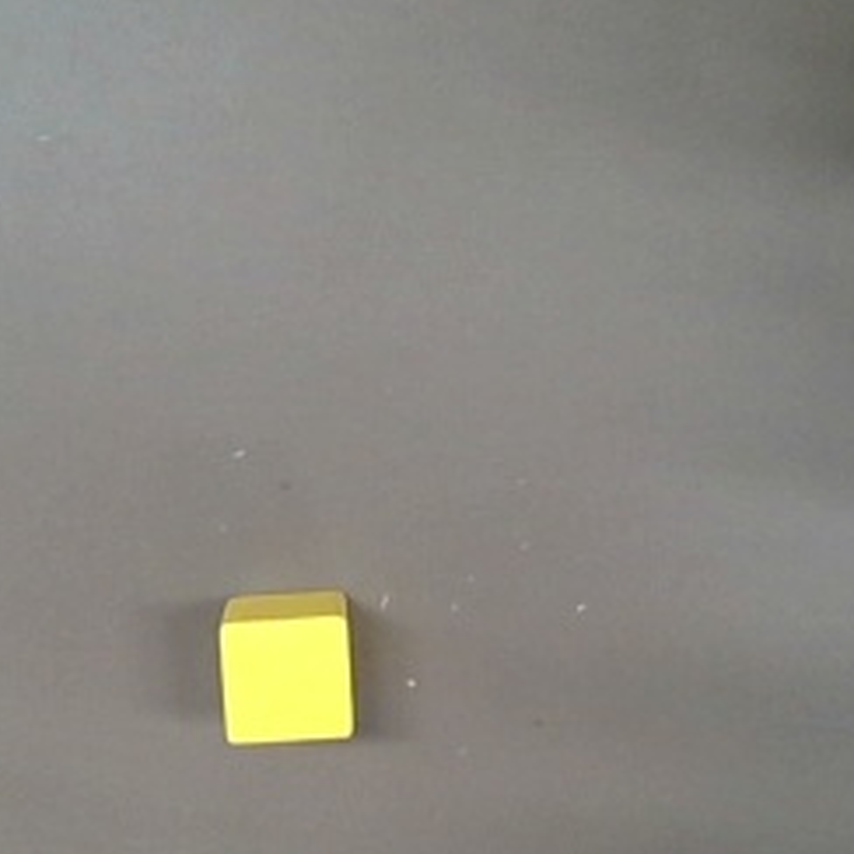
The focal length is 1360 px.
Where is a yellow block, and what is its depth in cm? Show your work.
Pixel: (285, 642)
Opposite edges: (221, 671), (347, 664)
Span in pixels = sqrt((347 - 221)^2 + (671 - 664)^2) = 126 px
True span ≈ 4.9 cm
Depth = focal length * true span / span in pixels = 1360 * 4.9 / 126 = 52.9 cm
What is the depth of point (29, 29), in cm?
54.2
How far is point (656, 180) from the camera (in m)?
0.535
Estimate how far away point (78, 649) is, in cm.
58.2
